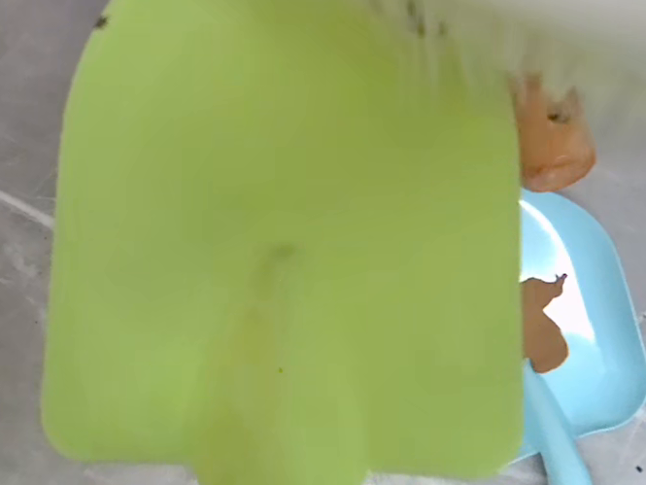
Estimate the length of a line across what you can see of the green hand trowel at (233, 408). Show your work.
Physical size ≈ 7.1 cm
Endpoints: (43, 408), (520, 408)
Apparent size = 520 - 43 = 477 px
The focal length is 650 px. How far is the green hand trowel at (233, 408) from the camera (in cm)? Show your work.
Distance = focal length * physical size / apparent size = 650 * 7.1 / 477 = 9.7 cm
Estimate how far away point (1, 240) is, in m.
0.258
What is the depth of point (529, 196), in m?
0.216
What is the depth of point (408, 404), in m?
0.098
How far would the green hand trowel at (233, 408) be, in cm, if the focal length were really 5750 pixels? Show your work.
Distance = focal length * physical size / apparent size = 5750 * 7.1 / 477 = 85.6 cm
